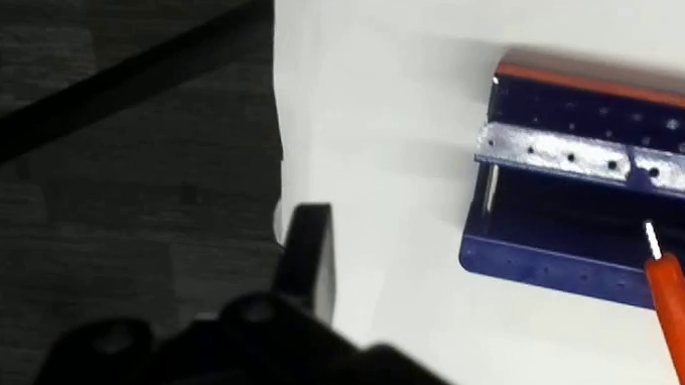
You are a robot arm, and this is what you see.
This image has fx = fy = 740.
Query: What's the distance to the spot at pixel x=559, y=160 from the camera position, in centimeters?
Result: About 40.7 centimeters
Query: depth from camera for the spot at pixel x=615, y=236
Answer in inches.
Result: About 16.8 inches
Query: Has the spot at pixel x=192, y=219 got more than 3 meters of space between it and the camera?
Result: No
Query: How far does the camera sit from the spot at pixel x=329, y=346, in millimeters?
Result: About 101 millimeters
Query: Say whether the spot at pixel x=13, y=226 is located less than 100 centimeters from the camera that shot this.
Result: No
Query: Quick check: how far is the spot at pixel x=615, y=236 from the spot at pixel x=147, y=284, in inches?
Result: About 59.9 inches
